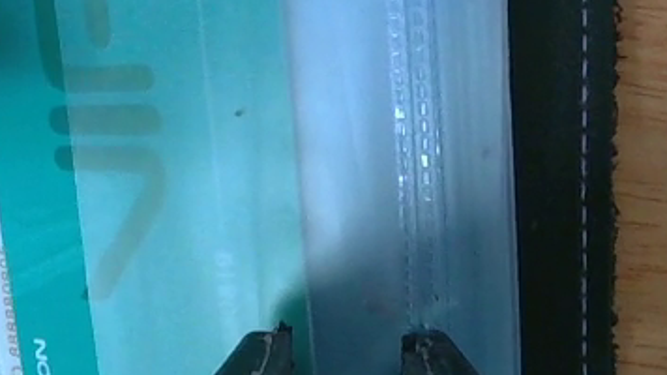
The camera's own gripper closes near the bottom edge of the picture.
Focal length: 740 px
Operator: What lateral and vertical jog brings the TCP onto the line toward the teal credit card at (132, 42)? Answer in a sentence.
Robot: Jog 29 mm left and 38 mm up.
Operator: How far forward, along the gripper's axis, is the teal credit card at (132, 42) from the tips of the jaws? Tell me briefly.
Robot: Roughly 21 mm.
